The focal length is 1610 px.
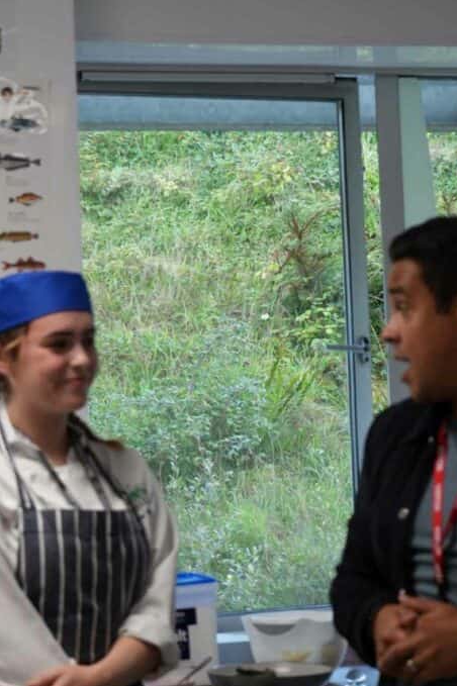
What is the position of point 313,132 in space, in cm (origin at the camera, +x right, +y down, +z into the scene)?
(21, -53, 403)

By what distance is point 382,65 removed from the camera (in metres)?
3.96

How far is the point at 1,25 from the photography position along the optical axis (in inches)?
132

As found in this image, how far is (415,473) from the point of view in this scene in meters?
2.40

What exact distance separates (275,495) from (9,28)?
1.32 m

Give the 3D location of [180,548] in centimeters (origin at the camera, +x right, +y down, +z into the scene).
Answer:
(-11, 49, 384)

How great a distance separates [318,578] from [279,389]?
474 mm

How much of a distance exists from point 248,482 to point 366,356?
431 mm

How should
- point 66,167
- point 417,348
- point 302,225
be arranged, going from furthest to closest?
point 302,225, point 66,167, point 417,348

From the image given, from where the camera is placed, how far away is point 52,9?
11.1 ft

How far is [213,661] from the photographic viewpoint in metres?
3.42

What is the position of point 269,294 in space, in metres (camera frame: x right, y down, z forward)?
(0.10, -0.12, 3.97)

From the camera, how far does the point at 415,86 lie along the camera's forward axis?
403 centimetres

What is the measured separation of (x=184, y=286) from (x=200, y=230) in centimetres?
14

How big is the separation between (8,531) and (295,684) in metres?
0.98

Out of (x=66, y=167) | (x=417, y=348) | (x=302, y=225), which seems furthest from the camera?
(x=302, y=225)

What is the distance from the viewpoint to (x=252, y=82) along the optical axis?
3.95 m

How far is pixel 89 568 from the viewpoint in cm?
249

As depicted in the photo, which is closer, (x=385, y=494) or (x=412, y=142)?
(x=385, y=494)

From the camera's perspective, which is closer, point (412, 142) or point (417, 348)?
point (417, 348)

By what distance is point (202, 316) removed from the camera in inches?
154

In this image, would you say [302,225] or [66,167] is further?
[302,225]

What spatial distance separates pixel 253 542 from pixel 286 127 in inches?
40.4
